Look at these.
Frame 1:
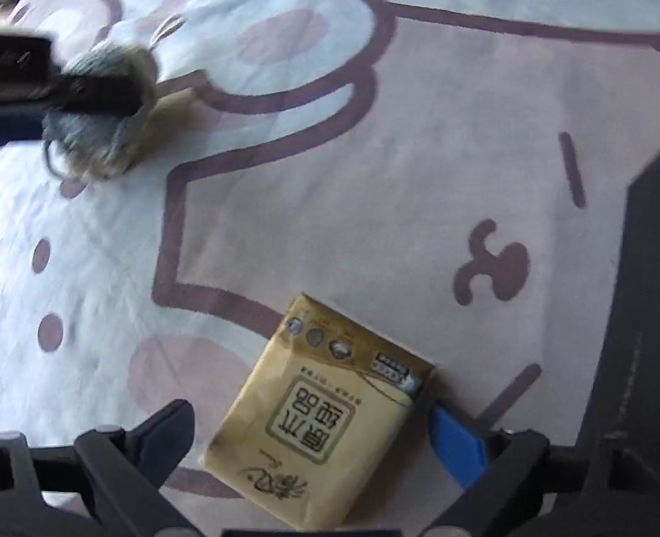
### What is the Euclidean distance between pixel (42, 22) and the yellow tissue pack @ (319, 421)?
Approximately 39.0 centimeters.

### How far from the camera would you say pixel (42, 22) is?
29.6 centimeters, roughly.

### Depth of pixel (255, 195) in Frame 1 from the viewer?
It's about 19.9 centimeters away.

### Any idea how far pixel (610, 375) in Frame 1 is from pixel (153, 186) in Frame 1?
21.4 centimeters

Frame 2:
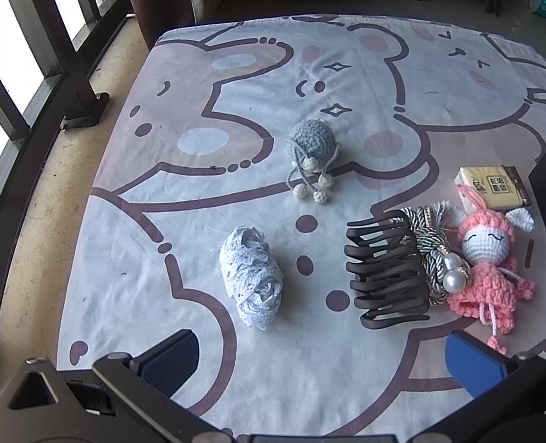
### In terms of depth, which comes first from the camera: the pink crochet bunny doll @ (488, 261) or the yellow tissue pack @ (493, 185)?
That would be the pink crochet bunny doll.

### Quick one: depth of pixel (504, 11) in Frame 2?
Maybe 98.2 centimeters.

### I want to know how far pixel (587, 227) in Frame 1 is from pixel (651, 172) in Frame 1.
Close to 3.7 centimeters.

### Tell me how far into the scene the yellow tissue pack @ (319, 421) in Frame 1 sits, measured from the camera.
Around 12.5 centimeters.

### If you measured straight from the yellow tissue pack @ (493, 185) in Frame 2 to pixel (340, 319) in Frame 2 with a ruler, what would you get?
~21.6 centimeters

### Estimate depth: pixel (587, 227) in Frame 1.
17.0 centimeters, roughly.

